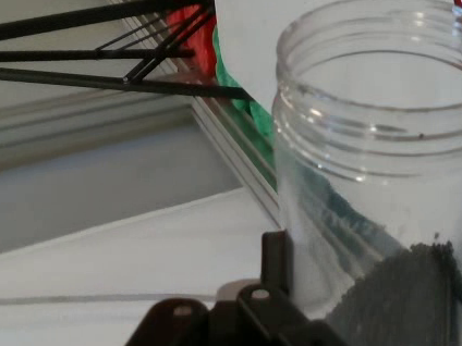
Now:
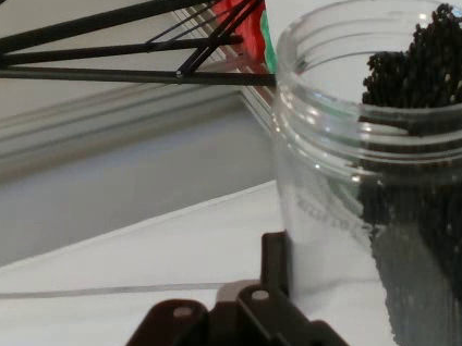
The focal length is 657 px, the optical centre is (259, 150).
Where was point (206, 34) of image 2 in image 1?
[156, 44]
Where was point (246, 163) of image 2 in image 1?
[192, 175]
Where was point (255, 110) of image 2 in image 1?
[204, 124]
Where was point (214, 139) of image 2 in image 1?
[160, 150]
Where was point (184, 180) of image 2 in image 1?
[128, 189]
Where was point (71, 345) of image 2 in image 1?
out of view
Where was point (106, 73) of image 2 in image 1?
[51, 75]
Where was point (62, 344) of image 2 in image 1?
out of view
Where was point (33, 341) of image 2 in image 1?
out of view
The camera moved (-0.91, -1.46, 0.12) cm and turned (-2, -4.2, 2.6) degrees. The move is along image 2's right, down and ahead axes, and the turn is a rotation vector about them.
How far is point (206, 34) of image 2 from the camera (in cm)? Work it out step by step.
Same point in image 1: (156, 44)
Lens distortion: small
Corrected for the turn = (156, 44) rotated by (2, 4.2, -2.6) degrees = (199, 25)
Parallax in y = 25 - 34 = -9 px, too small to triangulate
Depth by eye ≈ 132.8 cm
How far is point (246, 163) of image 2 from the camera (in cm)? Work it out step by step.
Same point in image 1: (192, 175)
Lens distortion: small
Corrected for the turn = (192, 175) rotated by (2, 4.2, -2.6) degrees = (241, 154)
Parallax in y = 154 - 163 = -9 px, too small to triangulate
Depth by eye ≈ 101.5 cm
